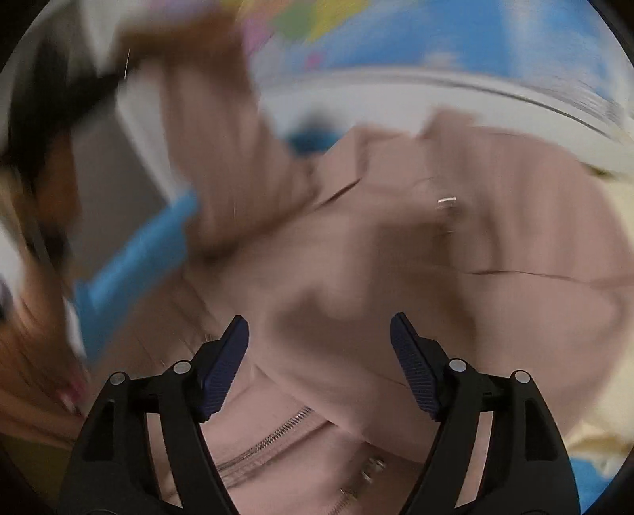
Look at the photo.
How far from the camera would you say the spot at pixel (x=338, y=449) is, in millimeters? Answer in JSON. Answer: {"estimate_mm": 143}
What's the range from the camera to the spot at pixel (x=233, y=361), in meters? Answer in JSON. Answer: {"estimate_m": 0.088}
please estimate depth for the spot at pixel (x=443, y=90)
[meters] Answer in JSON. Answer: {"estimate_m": 0.226}
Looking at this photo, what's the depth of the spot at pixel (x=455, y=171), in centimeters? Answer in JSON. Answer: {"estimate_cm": 21.6}
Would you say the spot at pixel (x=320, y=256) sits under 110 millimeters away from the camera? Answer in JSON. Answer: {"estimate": false}
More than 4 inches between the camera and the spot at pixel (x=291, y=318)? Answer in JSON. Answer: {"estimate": true}
